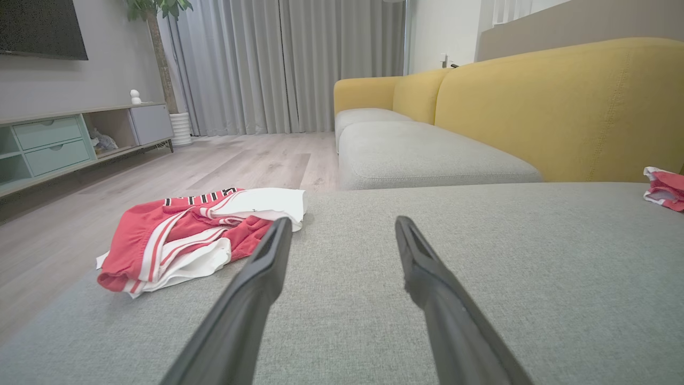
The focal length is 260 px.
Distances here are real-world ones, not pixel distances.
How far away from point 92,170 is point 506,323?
2987 millimetres

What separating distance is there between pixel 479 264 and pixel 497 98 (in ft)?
3.338

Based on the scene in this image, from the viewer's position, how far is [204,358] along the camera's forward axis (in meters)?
0.054

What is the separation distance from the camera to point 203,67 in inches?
135.54

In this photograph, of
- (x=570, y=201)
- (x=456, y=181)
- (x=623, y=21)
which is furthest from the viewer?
(x=623, y=21)

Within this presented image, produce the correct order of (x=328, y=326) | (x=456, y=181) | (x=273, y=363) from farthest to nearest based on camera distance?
1. (x=456, y=181)
2. (x=328, y=326)
3. (x=273, y=363)

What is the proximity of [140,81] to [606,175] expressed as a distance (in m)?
3.734

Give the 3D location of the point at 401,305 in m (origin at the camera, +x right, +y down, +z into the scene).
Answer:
(0.052, 0.089, 0.227)

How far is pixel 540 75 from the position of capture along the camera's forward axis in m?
0.803

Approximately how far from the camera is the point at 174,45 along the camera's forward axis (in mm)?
3317

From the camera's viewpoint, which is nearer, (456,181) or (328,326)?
(328,326)

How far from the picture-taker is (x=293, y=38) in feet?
11.034

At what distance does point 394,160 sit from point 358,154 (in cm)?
17.4

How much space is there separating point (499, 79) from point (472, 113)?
0.213 meters

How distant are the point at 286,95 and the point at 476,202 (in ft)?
12.109

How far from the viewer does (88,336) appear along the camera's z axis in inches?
8.45

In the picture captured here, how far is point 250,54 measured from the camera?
134.07 inches

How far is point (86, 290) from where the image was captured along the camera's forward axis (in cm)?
27.8

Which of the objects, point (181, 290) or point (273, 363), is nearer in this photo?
point (273, 363)

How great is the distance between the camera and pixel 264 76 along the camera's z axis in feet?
11.535

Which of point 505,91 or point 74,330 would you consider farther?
point 505,91

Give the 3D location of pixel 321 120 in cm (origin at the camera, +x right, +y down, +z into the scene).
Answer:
(-28.9, -120.7, 376.8)

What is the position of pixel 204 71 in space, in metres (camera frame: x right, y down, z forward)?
(-1.854, -1.781, 3.457)
